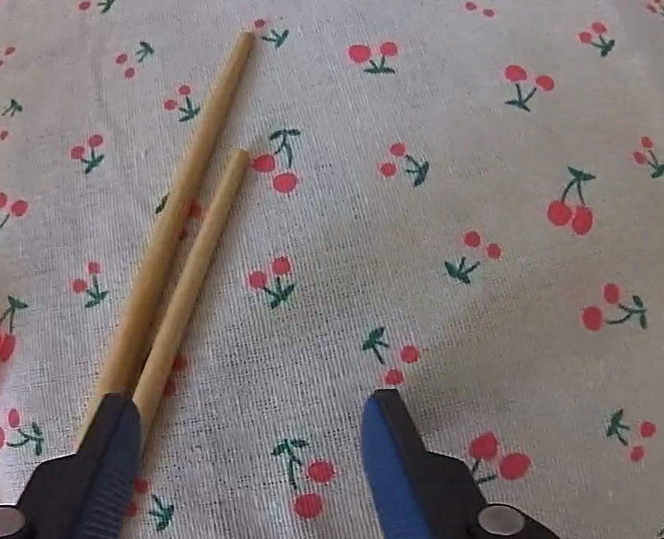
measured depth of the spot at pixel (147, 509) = 13 cm.
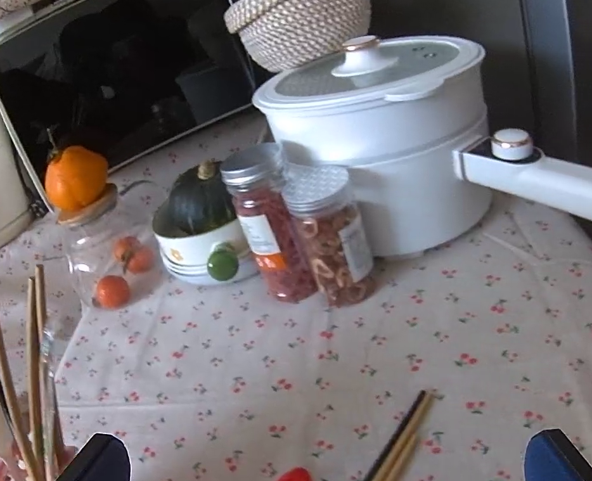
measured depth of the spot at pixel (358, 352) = 38 cm.
